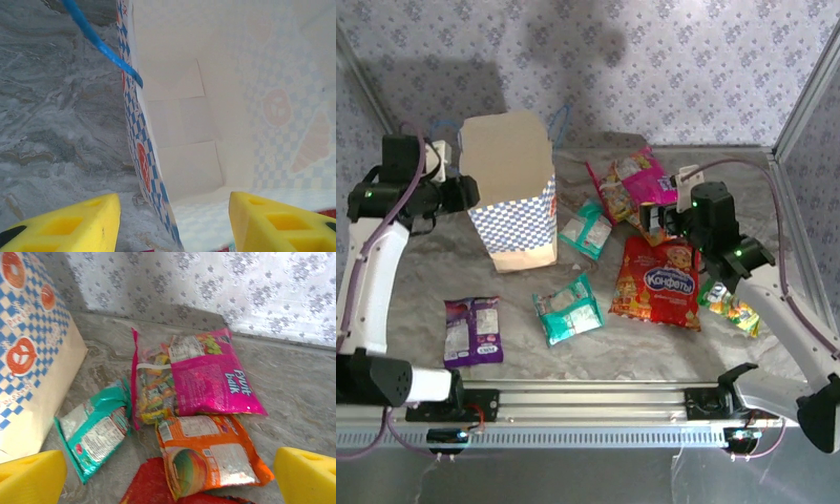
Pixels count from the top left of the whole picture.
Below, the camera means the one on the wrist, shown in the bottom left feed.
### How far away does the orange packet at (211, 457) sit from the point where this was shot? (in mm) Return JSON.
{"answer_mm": 294}

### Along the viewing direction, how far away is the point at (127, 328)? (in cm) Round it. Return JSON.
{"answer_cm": 56}

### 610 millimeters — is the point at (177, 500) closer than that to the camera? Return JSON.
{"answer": true}

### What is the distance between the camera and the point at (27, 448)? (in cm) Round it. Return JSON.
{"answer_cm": 33}

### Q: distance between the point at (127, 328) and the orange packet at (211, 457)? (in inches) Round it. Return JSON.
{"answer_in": 16}

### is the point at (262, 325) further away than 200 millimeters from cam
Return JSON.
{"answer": true}

